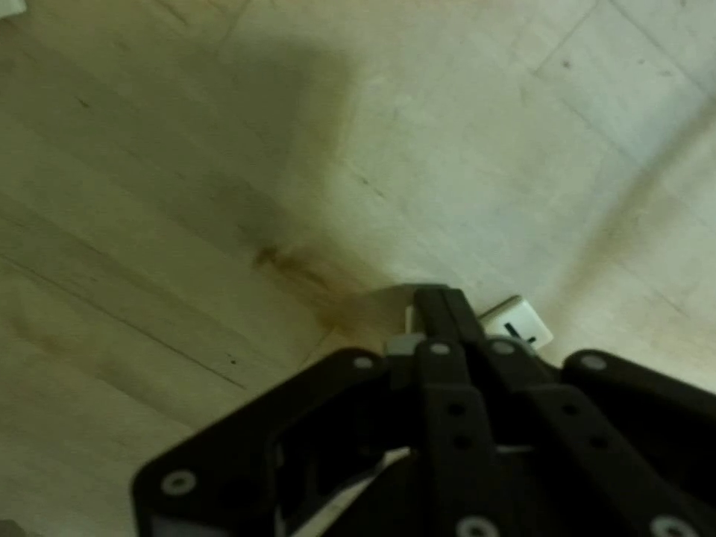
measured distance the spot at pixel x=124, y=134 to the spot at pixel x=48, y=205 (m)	0.03
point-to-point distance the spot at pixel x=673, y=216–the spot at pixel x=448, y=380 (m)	0.10
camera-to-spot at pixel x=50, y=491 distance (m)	0.22
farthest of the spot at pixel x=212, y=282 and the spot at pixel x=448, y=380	spot at pixel x=212, y=282
